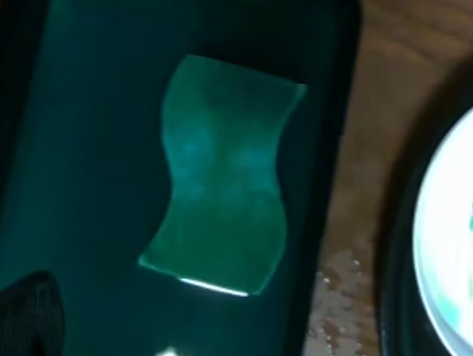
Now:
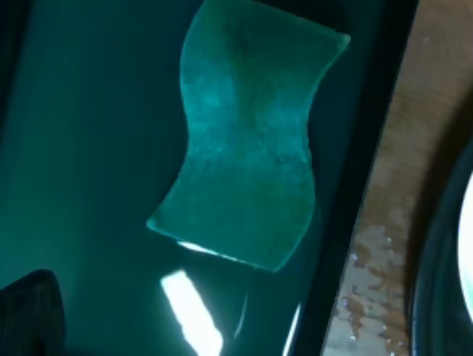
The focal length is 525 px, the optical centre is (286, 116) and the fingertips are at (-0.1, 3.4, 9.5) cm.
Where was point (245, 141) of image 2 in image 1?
[222, 181]
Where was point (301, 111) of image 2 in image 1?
[269, 152]
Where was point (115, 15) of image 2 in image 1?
[103, 82]
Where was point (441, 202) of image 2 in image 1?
[397, 221]
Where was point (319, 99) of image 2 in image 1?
[284, 141]
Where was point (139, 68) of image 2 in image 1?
[125, 126]
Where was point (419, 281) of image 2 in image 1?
[385, 296]
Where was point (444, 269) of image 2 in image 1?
[407, 285]
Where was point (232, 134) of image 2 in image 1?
[210, 176]
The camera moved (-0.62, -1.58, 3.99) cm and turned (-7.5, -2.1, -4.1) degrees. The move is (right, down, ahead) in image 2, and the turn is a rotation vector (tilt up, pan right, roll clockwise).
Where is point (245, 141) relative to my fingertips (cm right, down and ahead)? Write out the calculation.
Same point in image 1: (222, 181)
Lens distortion: small
With the camera's turn undone = (222, 181) rotated by (7.5, 2.1, 4.1) degrees = (240, 108)
Disparity in y = 108 − 141 = -33 px
Pixels from centre = 108 − 116 = -8 px
Depth = (focal length × move down − pixels from centre × move ahead) / disparity = (525 × (-1.58) − (-8) × 3.99) / (-33) = (-829.5 − (-31.92)) / (-33) = -797.58 / (-33) = 24.2 cm
Right of the camera = (x − centre x) × depth / focal length = (245 − 286) × 24.2 / 525 = -1.9 cm
Down from the camera = (y − centre y) × depth / focal length = (141 − 116) × 24.2 / 525 = 1.2 cm
Offset = (right, down, depth) − fingertips = (-1.9, 1.2, 24.2) − (-0.1, 3.4, 9.5) = (-1.8, -2.2, 14.7) cm
Between the fingers? no
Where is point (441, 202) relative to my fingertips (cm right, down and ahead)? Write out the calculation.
Same point in image 1: (397, 221)
Lens distortion: small
With the camera's turn undone = (397, 221) rotated by (7.5, 2.1, 4.1) degrees = (410, 160)
Disparity in y = 160 − 202 = -42 px
Pixels from centre = 160 − 116 = 44 px
Depth = (focal length × move down − pixels from centre × move ahead) / disparity = (525 × (-1.58) − 44 × 3.99) / (-42) = (-829.5 − 175.56) / (-42) = -1005.06 / (-42) = 23.9 cm
Right of the camera = (x − centre x) × depth / focal length = (441 − 286) × 23.9 / 525 = 7.1 cm
Down from the camera = (y − centre y) × depth / focal length = (202 − 116) × 23.9 / 525 = 3.9 cm
Offset = (right, down, depth) − fingertips = (7.1, 3.9, 23.9) − (-0.1, 3.4, 9.5) = (7.2, 0.5, 14.4) cm
Between the fingers? no
